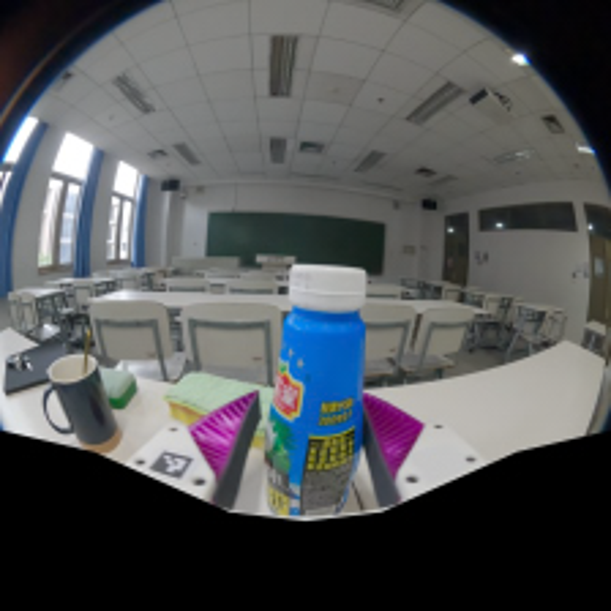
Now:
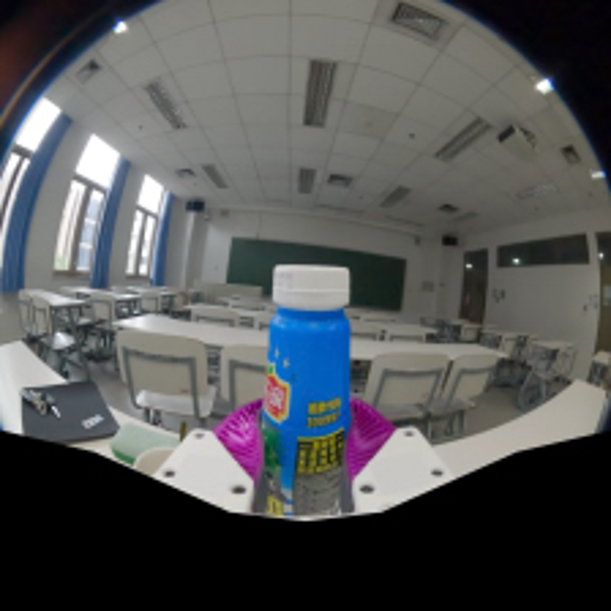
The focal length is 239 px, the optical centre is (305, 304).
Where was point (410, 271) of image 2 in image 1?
[390, 235]
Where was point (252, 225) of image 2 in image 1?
[228, 198]
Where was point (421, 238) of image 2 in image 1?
[400, 202]
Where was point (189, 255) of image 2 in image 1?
[167, 233]
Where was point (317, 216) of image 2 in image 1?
[293, 185]
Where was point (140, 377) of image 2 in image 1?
[112, 346]
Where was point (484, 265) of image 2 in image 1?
[465, 229]
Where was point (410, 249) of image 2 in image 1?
[389, 213]
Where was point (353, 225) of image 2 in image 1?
[329, 191]
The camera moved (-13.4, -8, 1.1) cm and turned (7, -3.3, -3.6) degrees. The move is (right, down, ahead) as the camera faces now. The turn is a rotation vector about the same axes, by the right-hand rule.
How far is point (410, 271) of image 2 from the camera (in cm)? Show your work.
In image 1: (390, 235)
Lens distortion: too large to triangulate
Estimated depth ≈ 626.4 cm
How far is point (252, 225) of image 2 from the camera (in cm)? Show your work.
In image 1: (228, 198)
Lens distortion: too large to triangulate
Estimated depth ≈ 591.7 cm
